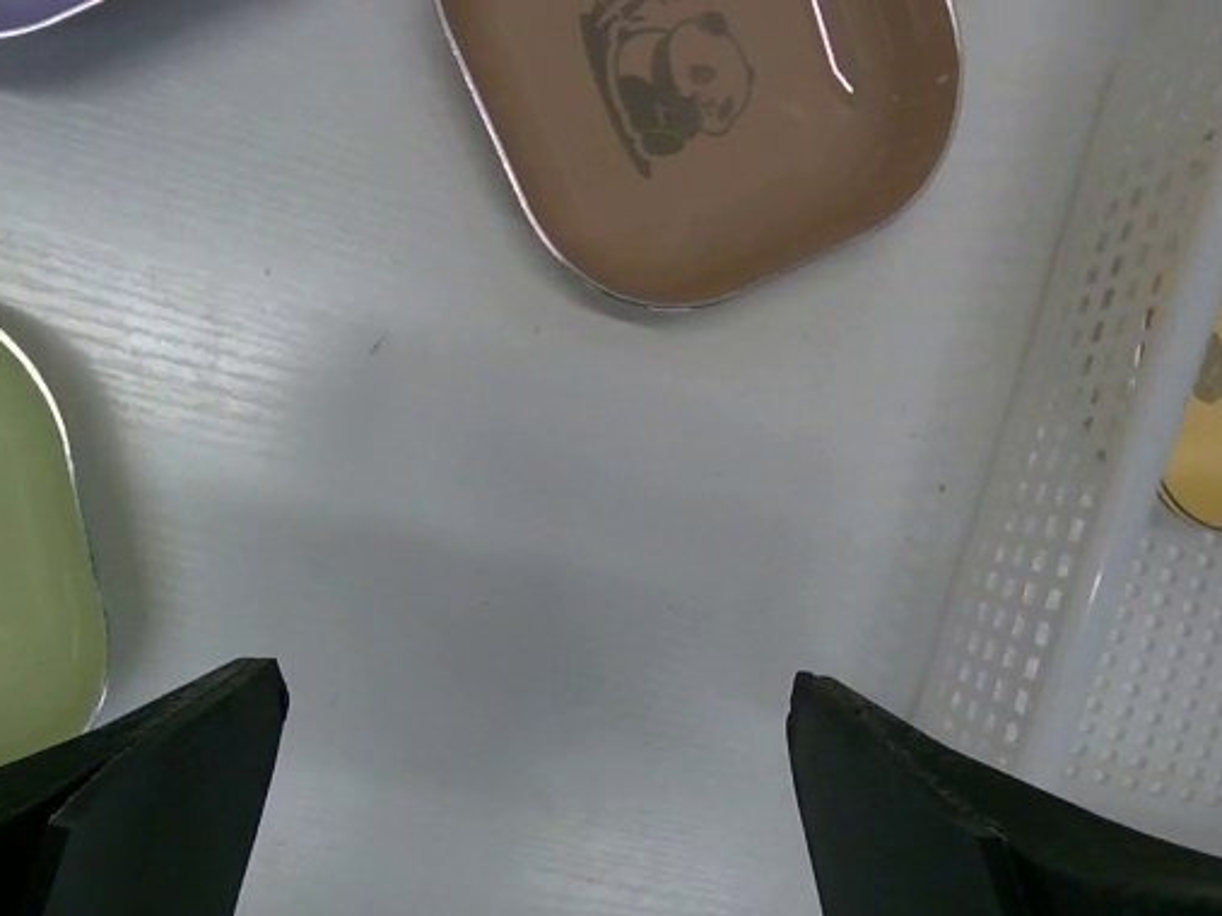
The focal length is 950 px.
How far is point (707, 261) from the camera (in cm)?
30.4
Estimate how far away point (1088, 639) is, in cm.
24.7
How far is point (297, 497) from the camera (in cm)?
29.1
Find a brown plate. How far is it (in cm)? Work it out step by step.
Location: (692, 143)
Edge pixels: (500, 153), (941, 153)
Apparent size = 941 − 500 = 441 px
Real size ≈ 13.7 cm
Depth = focal length × real size ÷ apparent size = 950 × 13.7 ÷ 441 = 29.5 cm
